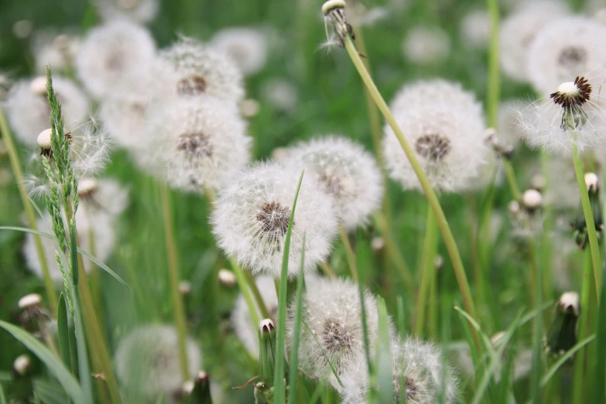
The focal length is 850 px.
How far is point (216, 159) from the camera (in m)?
0.36
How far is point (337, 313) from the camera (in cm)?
31.5
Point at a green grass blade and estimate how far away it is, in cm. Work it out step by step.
Location: (282, 307)
Endpoints: (275, 400), (303, 170)
Size in the image = sqrt((303 - 275)**2 + (400 - 170)**2) = 232 px
Actual size ~ 7.6 cm
Depth = focal length * actual size / size in the image = 850 * 7.6 / 232 = 27.8 cm
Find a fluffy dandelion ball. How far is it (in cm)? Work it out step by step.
Location: (270, 219)
Endpoints: (216, 208), (335, 230)
Size in the image = sqrt((335 - 216)**2 + (230 - 208)**2) = 121 px
Actual size ~ 4.6 cm
Depth = focal length * actual size / size in the image = 850 * 4.6 / 121 = 32.3 cm
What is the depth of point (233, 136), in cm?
36.3
